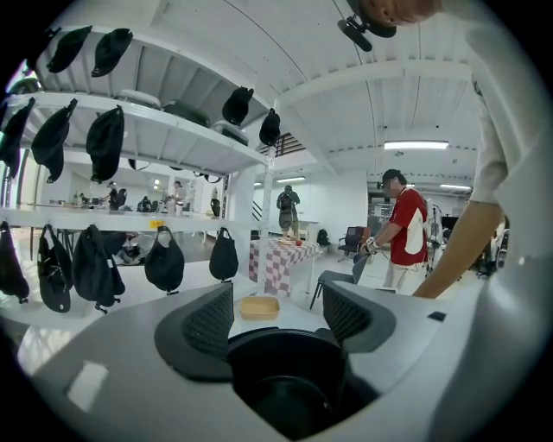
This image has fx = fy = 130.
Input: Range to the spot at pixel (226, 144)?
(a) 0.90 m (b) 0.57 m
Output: b
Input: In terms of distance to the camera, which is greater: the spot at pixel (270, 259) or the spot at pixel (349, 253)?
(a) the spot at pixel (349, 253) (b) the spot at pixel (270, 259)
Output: a
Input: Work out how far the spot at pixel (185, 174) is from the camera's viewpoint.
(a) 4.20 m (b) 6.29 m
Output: a
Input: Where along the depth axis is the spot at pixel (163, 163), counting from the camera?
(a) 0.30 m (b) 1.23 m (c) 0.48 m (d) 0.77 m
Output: d
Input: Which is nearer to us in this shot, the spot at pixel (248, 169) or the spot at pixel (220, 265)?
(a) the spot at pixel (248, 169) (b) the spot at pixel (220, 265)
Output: b
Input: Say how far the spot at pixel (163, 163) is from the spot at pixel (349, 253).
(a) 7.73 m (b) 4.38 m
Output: b
